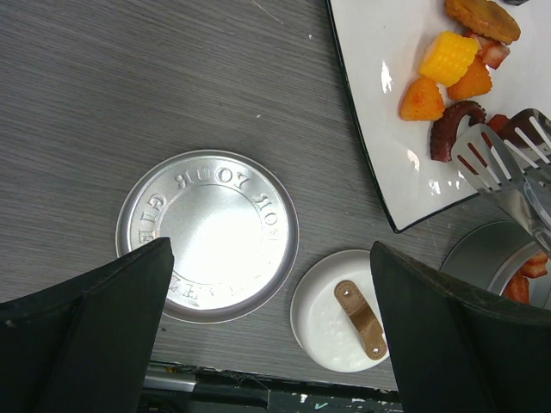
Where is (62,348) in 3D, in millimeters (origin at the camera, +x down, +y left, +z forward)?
(30, 46, 72)

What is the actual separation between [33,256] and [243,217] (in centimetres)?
15.8

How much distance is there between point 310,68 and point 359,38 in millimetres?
42

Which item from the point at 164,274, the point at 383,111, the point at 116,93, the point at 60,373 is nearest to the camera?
the point at 60,373

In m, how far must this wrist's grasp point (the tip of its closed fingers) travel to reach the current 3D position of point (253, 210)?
0.13

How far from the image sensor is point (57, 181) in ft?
0.79

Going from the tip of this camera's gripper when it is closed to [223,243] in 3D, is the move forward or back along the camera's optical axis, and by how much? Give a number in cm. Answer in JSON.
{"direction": "forward", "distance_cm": 12.4}

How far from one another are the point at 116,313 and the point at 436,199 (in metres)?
0.26

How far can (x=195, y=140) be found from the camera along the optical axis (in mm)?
256

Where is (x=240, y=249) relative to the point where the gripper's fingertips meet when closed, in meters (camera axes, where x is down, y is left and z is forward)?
(0.017, 0.026, 0.127)

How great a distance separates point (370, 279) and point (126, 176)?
0.21m

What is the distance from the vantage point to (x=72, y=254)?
0.25m

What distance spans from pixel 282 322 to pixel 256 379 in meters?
0.06

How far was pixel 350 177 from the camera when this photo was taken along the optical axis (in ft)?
0.94

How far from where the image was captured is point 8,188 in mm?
236

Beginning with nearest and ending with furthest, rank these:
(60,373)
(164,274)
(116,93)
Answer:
(60,373), (164,274), (116,93)

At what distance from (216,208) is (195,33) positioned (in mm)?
130

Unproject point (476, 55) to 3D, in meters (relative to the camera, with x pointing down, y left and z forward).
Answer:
(-0.119, -0.157, 0.260)

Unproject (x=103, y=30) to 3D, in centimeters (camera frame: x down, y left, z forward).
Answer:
(-12.3, 11.9, 23.1)

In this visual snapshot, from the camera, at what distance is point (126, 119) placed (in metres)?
0.24

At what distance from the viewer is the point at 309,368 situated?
31.1 centimetres

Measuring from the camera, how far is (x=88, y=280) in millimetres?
94

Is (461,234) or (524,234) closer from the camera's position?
(524,234)

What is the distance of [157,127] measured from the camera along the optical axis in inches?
9.80

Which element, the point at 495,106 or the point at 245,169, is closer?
the point at 245,169

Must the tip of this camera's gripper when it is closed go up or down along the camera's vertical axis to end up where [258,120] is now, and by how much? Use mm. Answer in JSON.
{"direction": "up", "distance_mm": 85}

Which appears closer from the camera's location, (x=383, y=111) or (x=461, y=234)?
(x=383, y=111)
